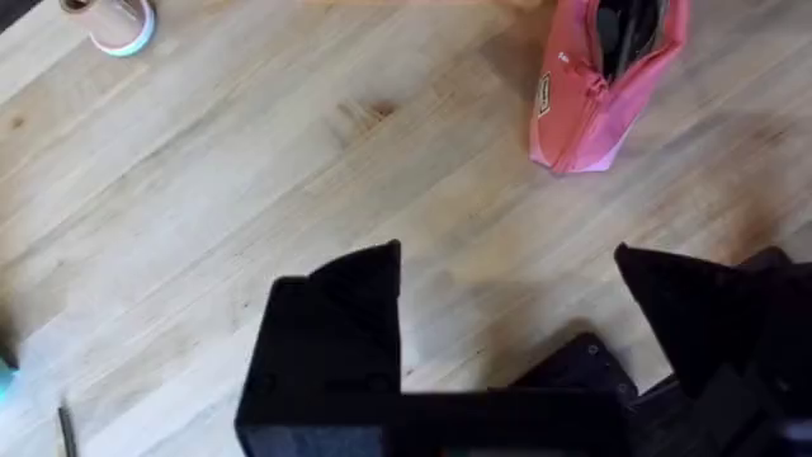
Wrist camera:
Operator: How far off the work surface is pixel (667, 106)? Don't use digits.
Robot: zero centimetres
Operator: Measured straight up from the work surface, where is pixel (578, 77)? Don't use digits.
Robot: eight centimetres
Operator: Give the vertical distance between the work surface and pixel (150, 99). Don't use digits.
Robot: zero centimetres
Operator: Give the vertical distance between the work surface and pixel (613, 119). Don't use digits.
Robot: six centimetres
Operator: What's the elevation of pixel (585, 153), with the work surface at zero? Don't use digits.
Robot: five centimetres
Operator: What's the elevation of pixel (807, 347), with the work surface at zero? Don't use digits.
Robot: thirty-two centimetres
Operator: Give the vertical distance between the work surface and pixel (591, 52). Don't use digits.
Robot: eight centimetres
